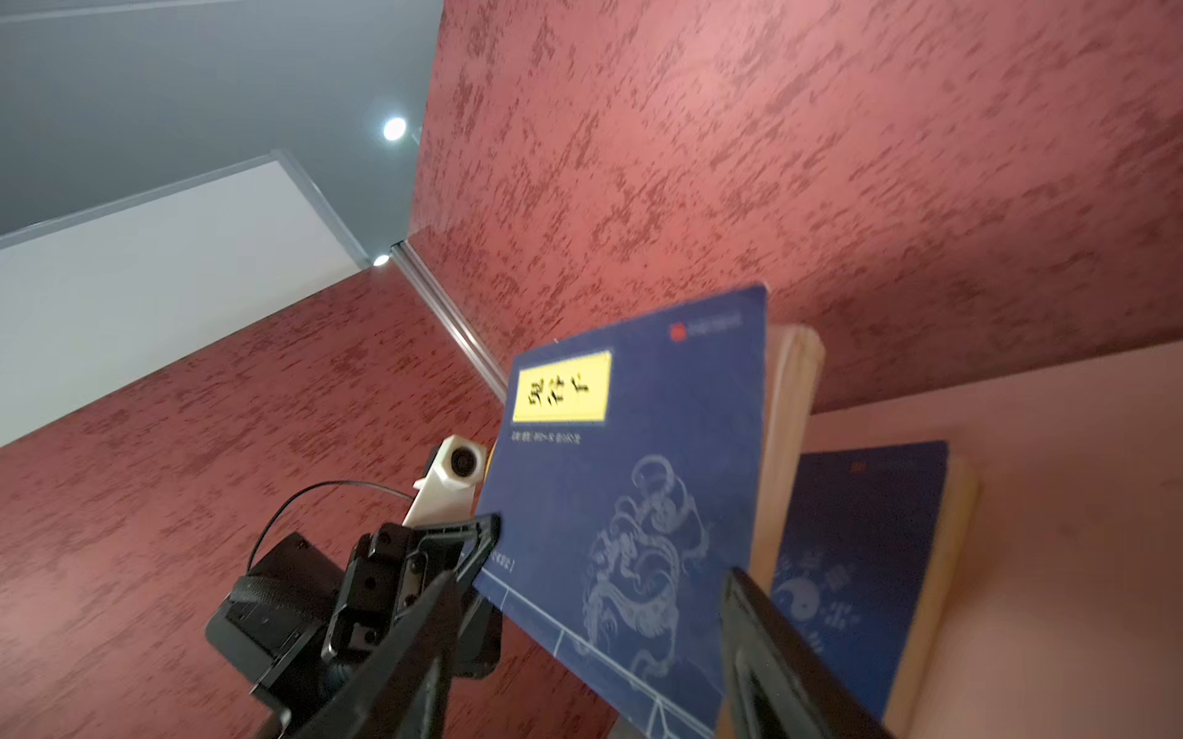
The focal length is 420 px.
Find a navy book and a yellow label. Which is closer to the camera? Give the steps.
Navy book: at (621, 483), depth ~ 15.9 cm
Yellow label: at (561, 388), depth ~ 21.3 cm
Depths: 15.9 < 21.3
Answer: navy book
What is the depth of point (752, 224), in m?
0.367
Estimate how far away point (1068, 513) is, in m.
0.150
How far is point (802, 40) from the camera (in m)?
0.281
